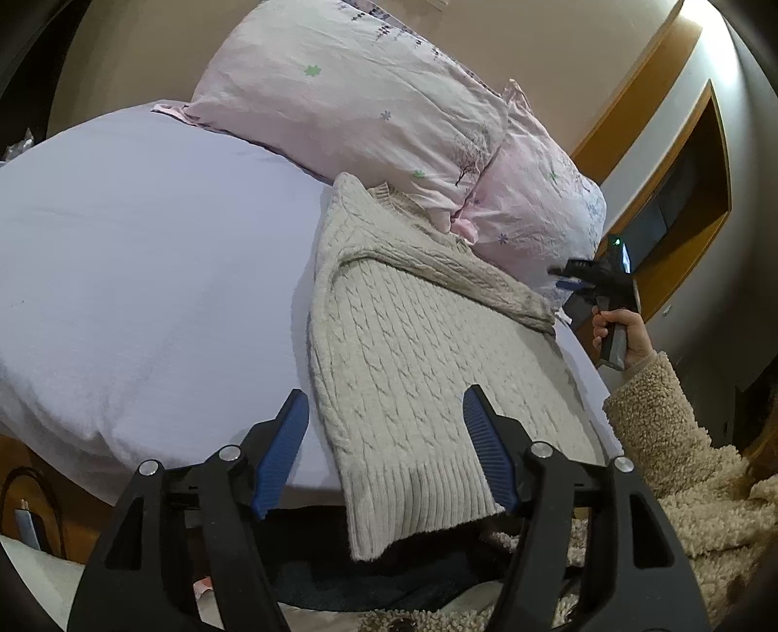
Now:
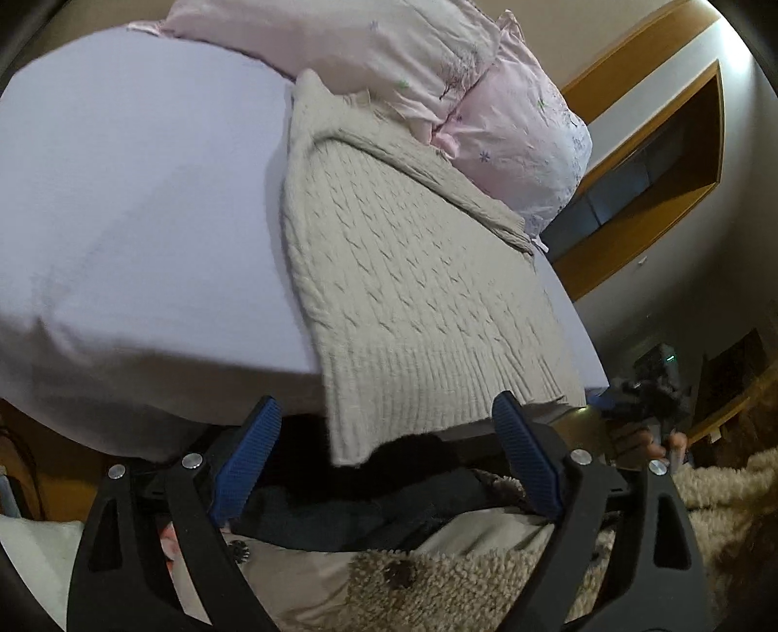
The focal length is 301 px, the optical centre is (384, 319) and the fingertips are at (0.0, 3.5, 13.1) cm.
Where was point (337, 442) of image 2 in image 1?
[355, 542]
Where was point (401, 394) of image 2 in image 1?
[412, 500]
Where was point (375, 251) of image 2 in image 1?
[393, 370]
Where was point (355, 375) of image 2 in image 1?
[371, 489]
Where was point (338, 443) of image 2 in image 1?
[356, 542]
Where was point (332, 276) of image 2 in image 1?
[352, 405]
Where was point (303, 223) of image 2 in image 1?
[327, 354]
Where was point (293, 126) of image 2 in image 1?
[322, 245]
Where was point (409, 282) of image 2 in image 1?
[424, 397]
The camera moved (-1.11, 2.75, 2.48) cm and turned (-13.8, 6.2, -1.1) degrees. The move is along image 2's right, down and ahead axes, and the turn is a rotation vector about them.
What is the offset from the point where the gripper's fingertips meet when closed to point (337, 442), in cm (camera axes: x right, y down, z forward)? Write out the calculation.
Same point in image 1: (355, 542)
Lens distortion: too large to triangulate
Estimated depth ≈ 11.6 cm
Right of the camera ≈ -2.0 cm
Down from the camera ≈ 5.1 cm
Offset = (right, down, depth) − fingertips = (-2.0, 5.1, 11.6) − (0.0, 3.5, 13.1) = (-2.0, 1.6, -1.5) cm
Would the fingertips close on that exact spot? maybe
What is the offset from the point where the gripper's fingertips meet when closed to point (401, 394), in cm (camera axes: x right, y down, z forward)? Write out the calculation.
Same point in image 1: (412, 500)
Lens distortion: too large to triangulate
Estimated depth ≈ 14.4 cm
Right of the camera = (x − centre x) × depth / focal length = (401 − 384) × 14.4 / 301 = 0.8 cm
Down from the camera = (y − centre y) × depth / focal length = (394 − 319) × 14.4 / 301 = 3.6 cm
Offset = (right, down, depth) − fingertips = (0.8, 3.6, 14.4) − (0.0, 3.5, 13.1) = (0.8, 0.1, 1.3) cm
Would the fingertips close on that exact spot? maybe
